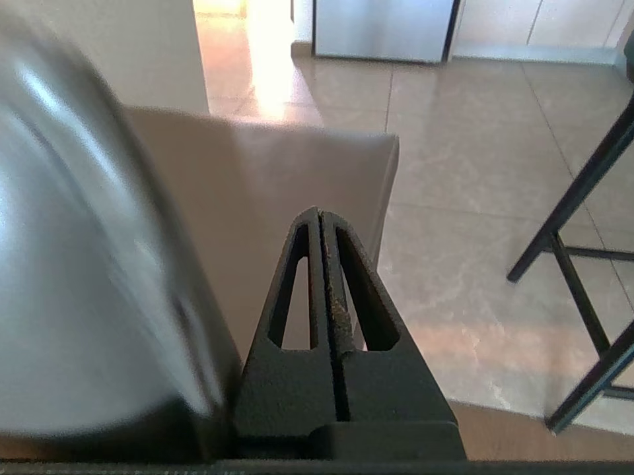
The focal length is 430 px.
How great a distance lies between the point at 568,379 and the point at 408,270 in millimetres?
407

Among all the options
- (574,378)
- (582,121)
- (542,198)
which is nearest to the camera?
(574,378)

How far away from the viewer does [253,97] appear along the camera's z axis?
184.0cm

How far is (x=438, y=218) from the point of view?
1272mm

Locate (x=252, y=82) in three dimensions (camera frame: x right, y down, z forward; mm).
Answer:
(-302, -718, 1960)

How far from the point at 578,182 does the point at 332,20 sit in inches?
62.83

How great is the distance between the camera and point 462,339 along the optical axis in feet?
3.164

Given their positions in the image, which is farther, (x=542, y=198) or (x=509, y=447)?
(x=542, y=198)

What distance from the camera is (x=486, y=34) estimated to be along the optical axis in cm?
210.3

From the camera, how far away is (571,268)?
0.875 meters

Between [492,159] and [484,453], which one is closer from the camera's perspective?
[484,453]

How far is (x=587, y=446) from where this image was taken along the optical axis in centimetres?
80.8

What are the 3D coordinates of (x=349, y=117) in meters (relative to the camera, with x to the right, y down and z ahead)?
(0.127, -0.482, 1.722)

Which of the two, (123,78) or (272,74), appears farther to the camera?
(272,74)

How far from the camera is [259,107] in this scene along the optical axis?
5.826ft

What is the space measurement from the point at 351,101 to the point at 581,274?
1110 millimetres

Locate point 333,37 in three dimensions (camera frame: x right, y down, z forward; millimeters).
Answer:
(76, -992, 2120)

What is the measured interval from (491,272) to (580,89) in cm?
132.4

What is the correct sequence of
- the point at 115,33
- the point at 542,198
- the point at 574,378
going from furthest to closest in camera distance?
1. the point at 542,198
2. the point at 574,378
3. the point at 115,33

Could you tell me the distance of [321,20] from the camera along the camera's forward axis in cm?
208.3

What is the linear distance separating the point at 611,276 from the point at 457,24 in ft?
4.715

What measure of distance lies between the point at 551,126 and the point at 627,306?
88.7cm

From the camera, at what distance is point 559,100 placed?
6.158 ft
